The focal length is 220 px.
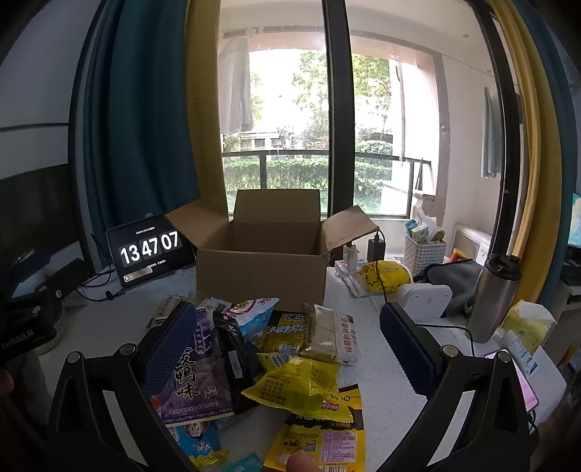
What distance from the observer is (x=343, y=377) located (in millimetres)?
287

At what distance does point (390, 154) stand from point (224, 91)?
159.6 cm

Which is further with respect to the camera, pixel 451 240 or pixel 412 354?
pixel 451 240

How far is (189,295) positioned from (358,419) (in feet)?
1.464

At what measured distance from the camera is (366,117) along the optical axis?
1789 mm

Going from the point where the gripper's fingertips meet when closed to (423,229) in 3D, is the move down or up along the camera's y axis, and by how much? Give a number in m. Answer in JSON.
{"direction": "up", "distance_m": 0.060}

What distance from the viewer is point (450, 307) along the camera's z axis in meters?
0.362

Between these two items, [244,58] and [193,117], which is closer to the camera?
[193,117]

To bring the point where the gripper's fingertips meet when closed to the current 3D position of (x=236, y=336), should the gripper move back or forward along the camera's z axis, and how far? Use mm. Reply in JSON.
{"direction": "forward", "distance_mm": 148}

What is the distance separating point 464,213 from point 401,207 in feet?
2.397

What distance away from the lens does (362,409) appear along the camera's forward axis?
226 millimetres

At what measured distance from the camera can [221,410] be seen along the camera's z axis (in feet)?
0.671

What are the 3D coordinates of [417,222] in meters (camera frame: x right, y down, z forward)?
(0.350, -0.044, 0.529)

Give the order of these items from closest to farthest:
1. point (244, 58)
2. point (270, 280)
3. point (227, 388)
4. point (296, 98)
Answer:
point (227, 388) → point (270, 280) → point (244, 58) → point (296, 98)

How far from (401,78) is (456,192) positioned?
4.118ft

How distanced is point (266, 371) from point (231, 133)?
4.465 ft

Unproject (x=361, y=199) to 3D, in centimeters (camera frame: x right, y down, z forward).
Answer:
(73.2, -39.3, 211.0)

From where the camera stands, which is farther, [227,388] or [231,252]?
[231,252]

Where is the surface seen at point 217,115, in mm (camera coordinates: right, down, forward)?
(-187, -330, 511)

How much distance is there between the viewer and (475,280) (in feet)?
1.253

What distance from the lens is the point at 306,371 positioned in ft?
0.780

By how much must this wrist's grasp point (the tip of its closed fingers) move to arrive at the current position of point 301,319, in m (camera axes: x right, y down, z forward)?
(0.026, 0.119, 0.282)

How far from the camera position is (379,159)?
1.945 meters

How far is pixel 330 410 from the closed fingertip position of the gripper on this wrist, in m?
0.173

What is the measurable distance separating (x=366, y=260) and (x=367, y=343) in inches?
11.95

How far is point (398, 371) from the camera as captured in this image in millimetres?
278

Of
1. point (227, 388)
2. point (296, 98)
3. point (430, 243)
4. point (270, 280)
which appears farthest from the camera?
point (296, 98)
